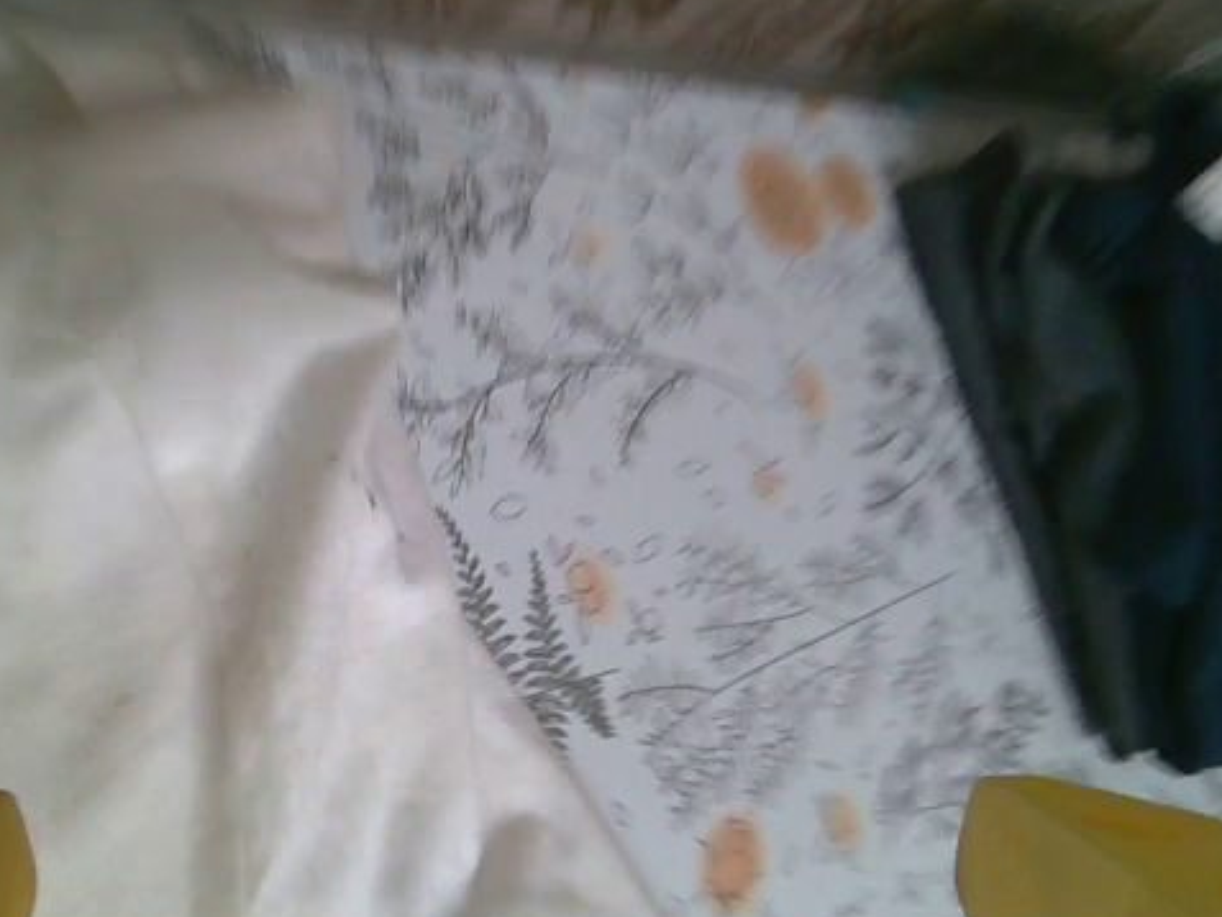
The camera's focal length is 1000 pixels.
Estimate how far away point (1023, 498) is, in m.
0.362
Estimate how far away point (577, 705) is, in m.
0.242
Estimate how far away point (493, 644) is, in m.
0.234
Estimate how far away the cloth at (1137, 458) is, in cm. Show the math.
Actual size ≈ 20.7 cm
Edge pixels: (1067, 178), (1213, 762)
Size in the image = √((1213 − 1067)² + (762 − 178)²) = 602 px
Depth = focal length × actual size ÷ size in the image = 1000 × 20.7 ÷ 602 = 34.4 cm
